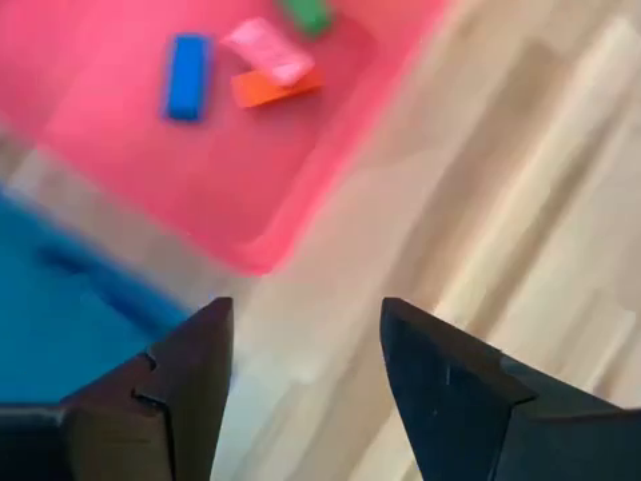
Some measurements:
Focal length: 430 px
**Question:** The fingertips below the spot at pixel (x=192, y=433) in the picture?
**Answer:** No.

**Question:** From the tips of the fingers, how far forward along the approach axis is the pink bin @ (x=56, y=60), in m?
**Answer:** Approx. 0.178 m.

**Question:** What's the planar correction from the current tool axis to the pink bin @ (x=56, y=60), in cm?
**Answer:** Aligning the claw with the pink bin @ (x=56, y=60) in the gripper's frame takes 14.0 cm to the left and 7.1 cm up.

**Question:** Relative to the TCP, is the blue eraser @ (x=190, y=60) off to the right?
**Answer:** no

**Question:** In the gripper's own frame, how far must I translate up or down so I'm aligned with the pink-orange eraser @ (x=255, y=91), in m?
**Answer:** It's 0.053 m up.

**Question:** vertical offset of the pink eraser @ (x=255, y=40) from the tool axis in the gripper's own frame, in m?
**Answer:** For the arm to point straight at the pink eraser @ (x=255, y=40), its up/down shift in the gripper's frame is 0.082 m up.

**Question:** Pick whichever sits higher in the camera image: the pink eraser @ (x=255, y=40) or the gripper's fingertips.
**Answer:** In the camera image, the pink eraser @ (x=255, y=40) appears higher than the gripper's fingertips.

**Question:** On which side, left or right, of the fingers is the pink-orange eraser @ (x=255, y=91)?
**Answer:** left

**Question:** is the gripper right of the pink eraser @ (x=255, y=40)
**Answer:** yes

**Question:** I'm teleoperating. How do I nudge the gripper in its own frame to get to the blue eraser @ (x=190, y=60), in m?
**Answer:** It's 0.061 m to the left, 0.070 m up and 0.178 m forward.

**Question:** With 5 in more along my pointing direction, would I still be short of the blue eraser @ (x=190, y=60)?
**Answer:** yes

